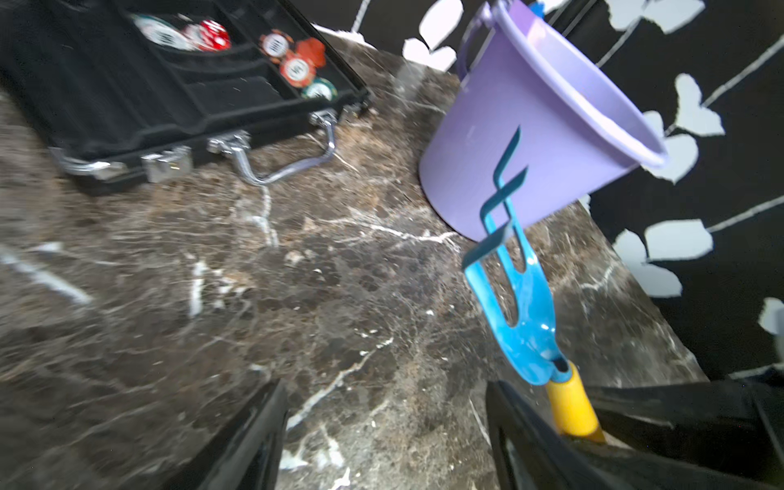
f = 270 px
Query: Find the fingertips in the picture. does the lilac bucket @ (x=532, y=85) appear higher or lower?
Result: In the picture, the lilac bucket @ (x=532, y=85) appears higher than the fingertips.
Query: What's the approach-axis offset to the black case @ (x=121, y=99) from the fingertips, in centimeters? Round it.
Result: The black case @ (x=121, y=99) is 17 cm ahead.
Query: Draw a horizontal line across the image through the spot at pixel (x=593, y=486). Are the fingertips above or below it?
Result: The fingertips appear above the spot at pixel (x=593, y=486) in the image.
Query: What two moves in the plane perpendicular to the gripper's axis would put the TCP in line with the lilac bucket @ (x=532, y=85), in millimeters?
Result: Move the gripper 114 mm right and 90 mm up.
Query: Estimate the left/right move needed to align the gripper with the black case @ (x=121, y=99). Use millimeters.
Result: It's 204 mm left.
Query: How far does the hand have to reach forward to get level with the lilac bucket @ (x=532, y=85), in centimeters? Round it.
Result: Approx. 18 cm.
